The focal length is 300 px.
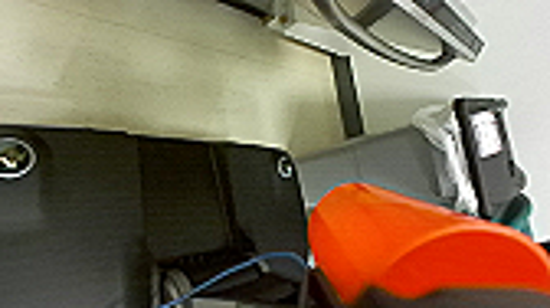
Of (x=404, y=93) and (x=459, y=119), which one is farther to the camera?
(x=404, y=93)

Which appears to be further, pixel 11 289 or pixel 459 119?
pixel 459 119

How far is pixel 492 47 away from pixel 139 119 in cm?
122.8

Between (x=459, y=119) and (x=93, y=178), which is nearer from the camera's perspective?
(x=93, y=178)

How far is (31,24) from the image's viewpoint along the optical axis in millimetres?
710

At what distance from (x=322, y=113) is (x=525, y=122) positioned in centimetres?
76.5

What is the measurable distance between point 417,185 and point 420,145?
0.109 metres

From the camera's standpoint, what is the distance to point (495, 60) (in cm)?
106.8

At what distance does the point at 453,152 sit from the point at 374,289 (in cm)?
71.8

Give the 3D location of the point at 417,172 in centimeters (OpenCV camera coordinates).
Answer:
(38.4, 4.8, 79.9)

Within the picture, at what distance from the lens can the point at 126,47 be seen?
0.849 metres

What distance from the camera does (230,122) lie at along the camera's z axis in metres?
1.050

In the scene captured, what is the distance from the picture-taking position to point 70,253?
421mm

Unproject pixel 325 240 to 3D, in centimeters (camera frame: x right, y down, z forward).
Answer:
(2.5, 4.3, 14.8)

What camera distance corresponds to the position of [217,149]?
68.2 cm

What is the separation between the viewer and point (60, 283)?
1.333 feet

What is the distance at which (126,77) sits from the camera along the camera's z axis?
2.737ft

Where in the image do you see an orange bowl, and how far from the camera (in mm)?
(417,240), 110 mm
